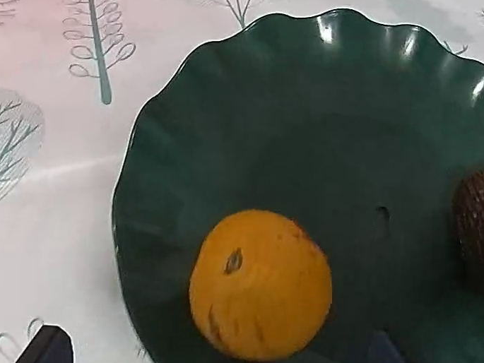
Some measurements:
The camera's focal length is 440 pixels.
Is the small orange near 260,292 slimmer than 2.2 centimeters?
No
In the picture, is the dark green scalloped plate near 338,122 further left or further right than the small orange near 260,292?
Right
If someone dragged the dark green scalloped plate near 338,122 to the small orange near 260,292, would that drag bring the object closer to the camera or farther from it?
Closer
